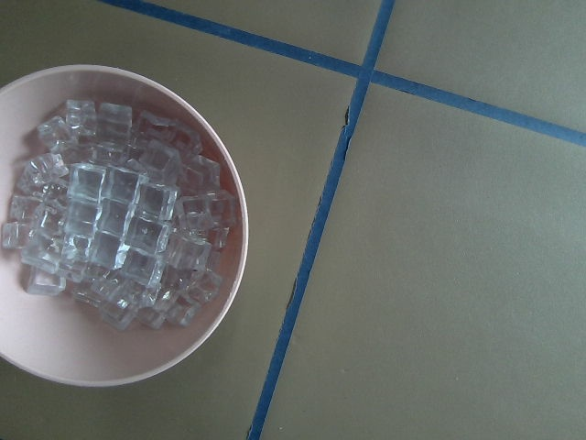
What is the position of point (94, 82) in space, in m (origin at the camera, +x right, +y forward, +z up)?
(-0.130, 0.275, 0.088)

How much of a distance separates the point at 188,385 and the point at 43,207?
0.19m

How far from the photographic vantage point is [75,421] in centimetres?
37.4

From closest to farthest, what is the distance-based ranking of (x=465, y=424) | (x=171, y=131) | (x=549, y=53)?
(x=171, y=131)
(x=549, y=53)
(x=465, y=424)

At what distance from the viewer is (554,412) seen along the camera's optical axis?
1.192ft

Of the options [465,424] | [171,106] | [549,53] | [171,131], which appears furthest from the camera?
[465,424]

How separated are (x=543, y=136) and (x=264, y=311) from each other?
0.27 meters

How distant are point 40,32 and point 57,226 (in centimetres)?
16.9

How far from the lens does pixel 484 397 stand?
36.4 centimetres

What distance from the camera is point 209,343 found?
14.41 inches

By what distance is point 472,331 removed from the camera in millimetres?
360

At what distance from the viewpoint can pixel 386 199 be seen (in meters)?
0.35

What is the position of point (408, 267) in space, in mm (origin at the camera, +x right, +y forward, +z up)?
(97, 357, -41)

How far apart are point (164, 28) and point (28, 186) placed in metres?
0.16

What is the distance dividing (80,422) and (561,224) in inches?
17.67

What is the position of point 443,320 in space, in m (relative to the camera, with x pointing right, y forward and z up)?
(0.127, 0.360, -0.086)

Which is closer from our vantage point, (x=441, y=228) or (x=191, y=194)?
(x=191, y=194)

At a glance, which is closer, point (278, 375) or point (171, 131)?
point (171, 131)

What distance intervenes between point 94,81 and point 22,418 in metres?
0.31

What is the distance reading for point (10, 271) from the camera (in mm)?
313

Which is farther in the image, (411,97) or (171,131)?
(411,97)

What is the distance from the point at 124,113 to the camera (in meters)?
0.31

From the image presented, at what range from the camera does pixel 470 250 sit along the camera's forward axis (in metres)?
0.35
